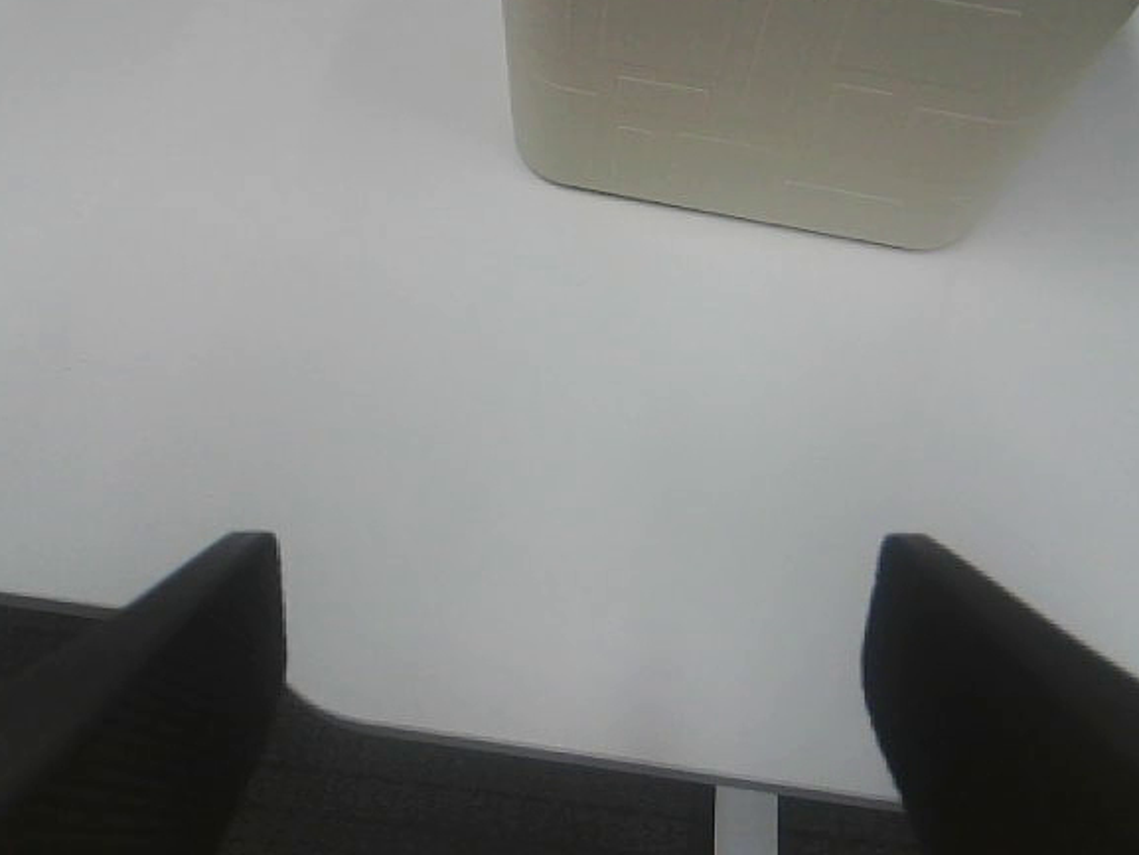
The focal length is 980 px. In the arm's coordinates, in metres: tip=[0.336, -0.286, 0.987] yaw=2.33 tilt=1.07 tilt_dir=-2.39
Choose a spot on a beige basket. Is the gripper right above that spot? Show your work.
Beige basket: pixel (834, 70)
Spot straight below the gripper: below the image
Error right in the image ≈ 0.107 m
Error up in the image ≈ 0.277 m
Image right, in the arm's axes = (cos(yaw), sin(yaw)) = (cos(2.33), sin(2.33)) = (-0.688, 0.725)
Image up, in the arm's axes = (-sin(yaw), cos(yaw)) = (-0.725, -0.688)
Move = error right × image right + error up × image up = 0.107 × (-0.688, 0.725) + 0.277 × (-0.725, -0.688) = (-0.274, -0.113) m
New position = tip + move = (0.336, -0.286) + (-0.274, -0.113) = (0.062, -0.399) m
Length of the move = √((-0.274)² + (-0.113)²) = 0.296 m
Lined up (within 0.02 m)? 0.296 ≥ 0.02, so no
